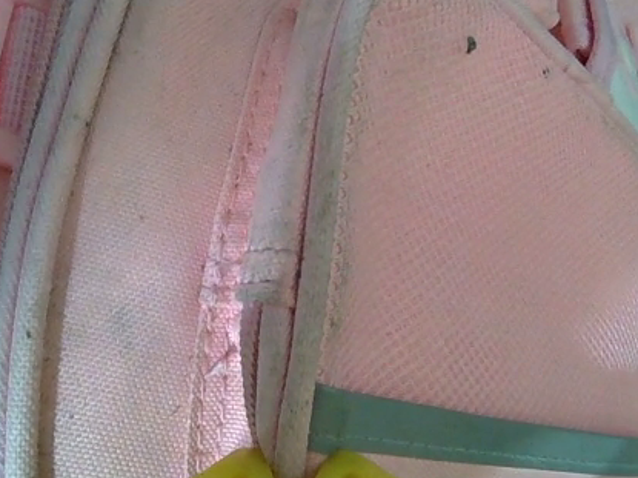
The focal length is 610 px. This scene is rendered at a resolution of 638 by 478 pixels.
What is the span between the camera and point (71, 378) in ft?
0.35

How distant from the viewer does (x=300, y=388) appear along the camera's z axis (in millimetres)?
93

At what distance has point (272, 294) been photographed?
0.10 metres

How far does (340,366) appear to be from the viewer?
10.5 centimetres

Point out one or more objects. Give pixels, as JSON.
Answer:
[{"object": "backpack", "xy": [485, 203]}]

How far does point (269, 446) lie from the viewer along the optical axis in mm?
91
